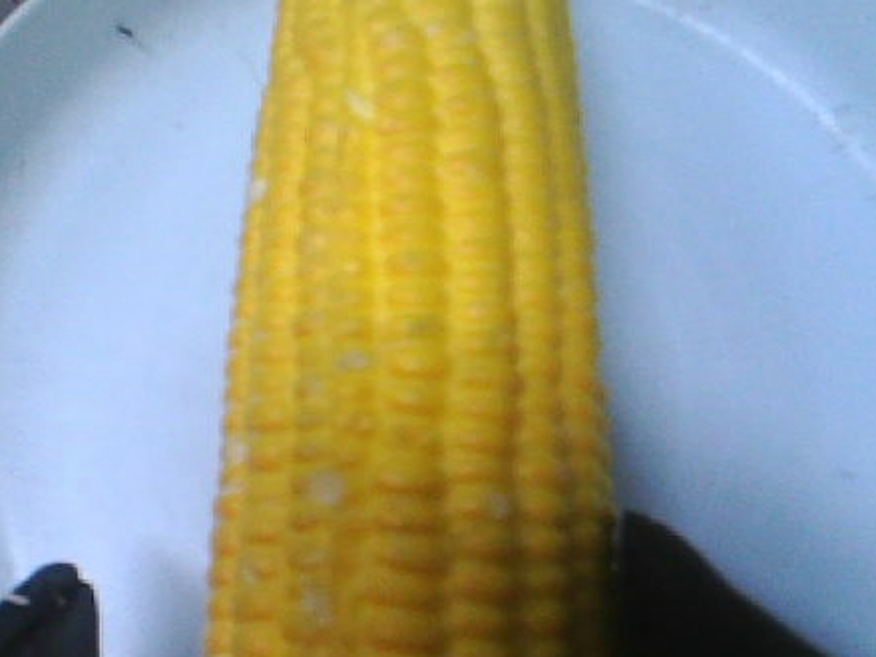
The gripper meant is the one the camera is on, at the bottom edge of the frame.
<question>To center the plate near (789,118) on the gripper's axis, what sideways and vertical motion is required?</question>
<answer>right 7.4 cm, up 5.0 cm</answer>
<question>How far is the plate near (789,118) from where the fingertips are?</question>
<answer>11.8 cm</answer>
